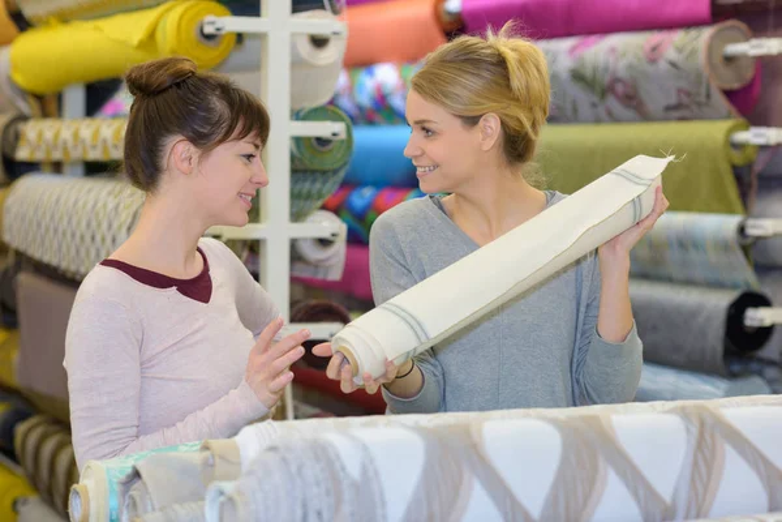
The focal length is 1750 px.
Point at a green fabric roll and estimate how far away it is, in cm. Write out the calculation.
Position in the image: (651, 138)
Opposite edges: (538, 149), (750, 162)
Apparent span = sqrt((750 - 538)**2 + (162 - 149)**2) = 212 px
Actual span ~ 41.0 cm
Distance from the camera = focal length * actual span / apparent span = 1750 * 41.0 / 212 = 338.4 cm
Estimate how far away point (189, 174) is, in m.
2.663
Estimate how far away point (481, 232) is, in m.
2.816
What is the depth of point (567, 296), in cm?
276.1
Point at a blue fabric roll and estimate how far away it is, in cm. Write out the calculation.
Position in the image: (694, 385)
Opposite edges: (639, 384), (770, 389)
Apparent span = sqrt((770 - 639)**2 + (389 - 384)**2) = 131 px
Actual span ~ 25.3 cm
Distance from the camera = focal length * actual span / apparent span = 1750 * 25.3 / 131 = 338.0 cm
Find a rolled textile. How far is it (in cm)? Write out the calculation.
Position in the image: (506, 273)
Opposite edges: (349, 359), (673, 158)
Apparent span = sqrt((673 - 349)**2 + (359 - 158)**2) = 381 px
Actual span ~ 49.3 cm
Distance from the camera = focal length * actual span / apparent span = 1750 * 49.3 / 381 = 226.4 cm
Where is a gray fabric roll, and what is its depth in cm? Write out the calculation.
Position in the image: (695, 324)
Opposite edges: (634, 315), (770, 334)
Apparent span = sqrt((770 - 634)**2 + (334 - 315)**2) = 137 px
Actual span ~ 26.5 cm
Distance from the camera = focal length * actual span / apparent span = 1750 * 26.5 / 137 = 338.5 cm
